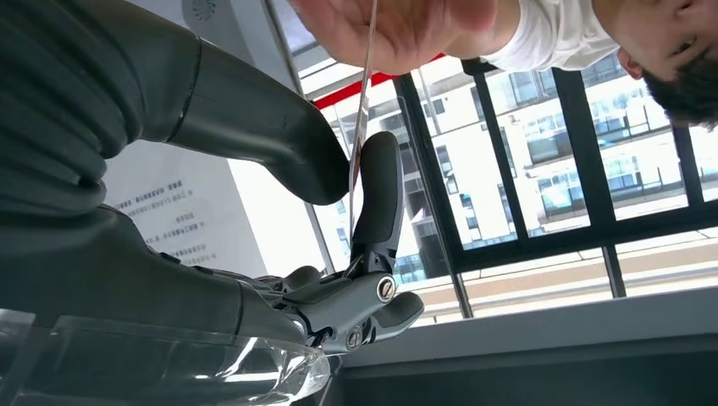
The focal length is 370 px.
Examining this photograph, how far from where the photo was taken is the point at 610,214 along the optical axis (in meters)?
3.138

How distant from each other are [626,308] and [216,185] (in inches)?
134.34

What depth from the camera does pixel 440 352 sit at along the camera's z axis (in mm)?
3372

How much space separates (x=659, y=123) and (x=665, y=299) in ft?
4.795

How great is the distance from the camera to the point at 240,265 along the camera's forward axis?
104.23 inches

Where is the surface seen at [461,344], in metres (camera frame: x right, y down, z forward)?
(0.956, 1.258, 3.330)

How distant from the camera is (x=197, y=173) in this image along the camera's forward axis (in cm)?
263.0

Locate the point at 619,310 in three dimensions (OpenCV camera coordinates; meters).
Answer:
(2.179, 0.860, 3.003)

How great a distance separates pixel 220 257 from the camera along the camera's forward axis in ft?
8.757

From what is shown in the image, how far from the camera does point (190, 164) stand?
2634 mm

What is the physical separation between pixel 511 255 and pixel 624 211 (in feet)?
3.317

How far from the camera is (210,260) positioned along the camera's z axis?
8.815ft

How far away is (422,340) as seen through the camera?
11.185ft

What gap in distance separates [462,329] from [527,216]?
1189 millimetres

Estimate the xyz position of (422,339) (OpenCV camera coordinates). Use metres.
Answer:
(0.611, 1.238, 3.407)

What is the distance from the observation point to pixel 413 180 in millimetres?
3457
